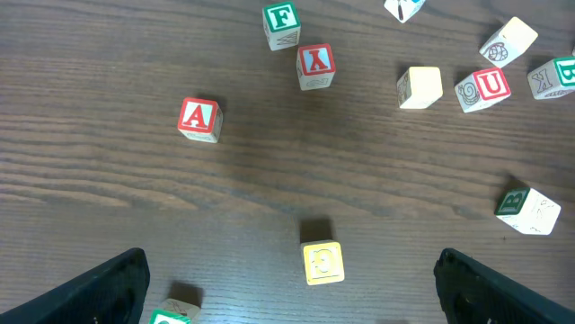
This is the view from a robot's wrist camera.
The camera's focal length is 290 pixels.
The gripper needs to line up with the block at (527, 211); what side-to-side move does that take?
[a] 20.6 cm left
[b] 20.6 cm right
b

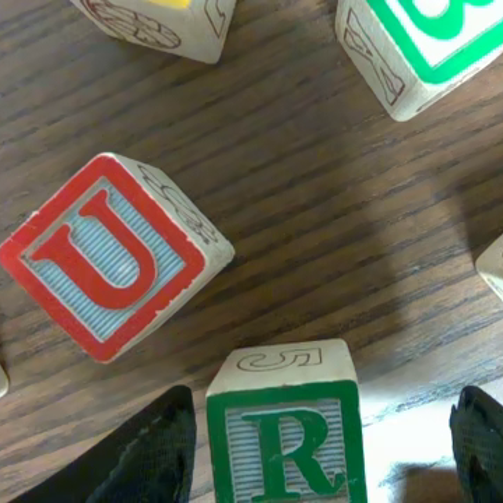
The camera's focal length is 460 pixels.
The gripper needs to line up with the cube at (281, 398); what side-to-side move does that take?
0.6 cm left

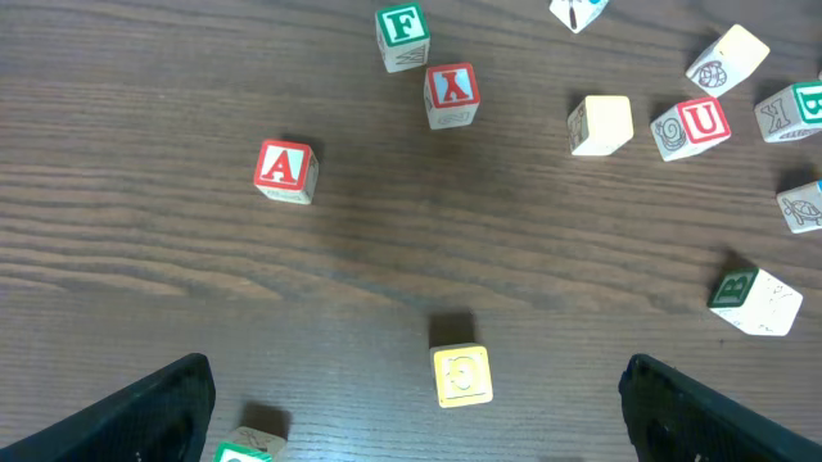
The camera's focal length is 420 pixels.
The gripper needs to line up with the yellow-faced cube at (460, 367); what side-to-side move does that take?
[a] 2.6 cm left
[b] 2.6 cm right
b

